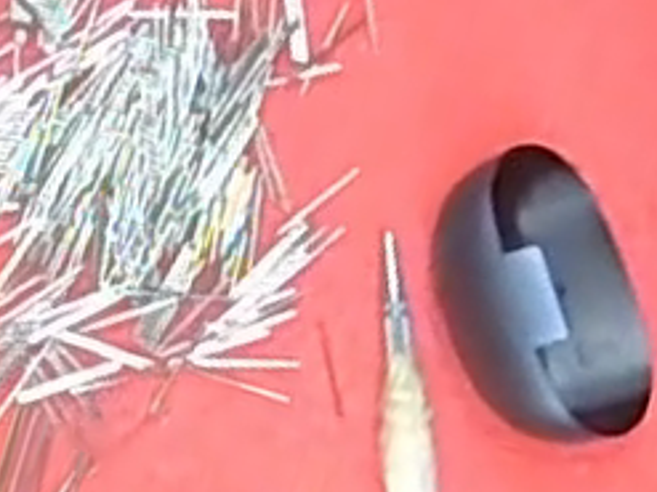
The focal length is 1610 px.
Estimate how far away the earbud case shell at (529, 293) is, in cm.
31.8
